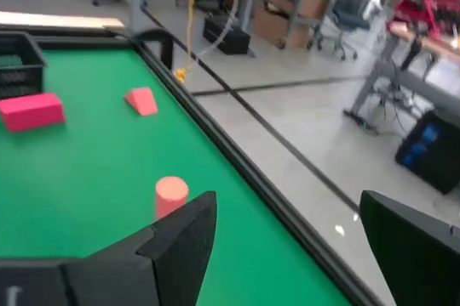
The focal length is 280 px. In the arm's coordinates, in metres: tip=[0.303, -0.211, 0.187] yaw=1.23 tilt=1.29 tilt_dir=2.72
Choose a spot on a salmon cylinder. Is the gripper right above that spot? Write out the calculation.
Salmon cylinder: at (170, 195)
Going straight down, the gripper lands: below the image
Offset right in the image: about -0.067 m
Offset up in the image: about 0.109 m
Image right, in the arm's axes = (cos(yaw), sin(yaw)) = (cos(1.23), sin(1.23)) = (0.334, 0.942)
Image up, in the arm's axes = (-sin(yaw), cos(yaw)) = (-0.942, 0.334)
Move = offset right * image right + offset up * image up = -0.067 * (0.334, 0.942) + 0.109 * (-0.942, 0.334) = (-0.125, -0.027) m
New position = tip + move = (0.303, -0.211) + (-0.125, -0.027) = (0.178, -0.238) m
Distance to move = sqrt((-0.125)^2 + (-0.027)^2) = 0.128 m
Lined up (within 0.02 m)? 0.128 >= 0.02, so no
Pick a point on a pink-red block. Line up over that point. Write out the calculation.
Pink-red block: at (29, 110)
Going straight down, the gripper lands: below the image
Offset right in the image: about -0.271 m
Offset up in the image: about 0.230 m
Image right, in the arm's axes = (cos(yaw), sin(yaw)) = (cos(1.23), sin(1.23)) = (0.334, 0.942)
Image up, in the arm's axes = (-sin(yaw), cos(yaw)) = (-0.942, 0.334)
Move = offset right * image right + offset up * image up = -0.271 * (0.334, 0.942) + 0.230 * (-0.942, 0.334) = (-0.307, -0.178) m
New position = tip + move = (0.303, -0.211) + (-0.307, -0.178) = (-0.004, -0.389) m
Distance to move = sqrt((-0.307)^2 + (-0.178)^2) = 0.355 m
Lined up already (within 0.02 m)? 0.355 >= 0.02, so no
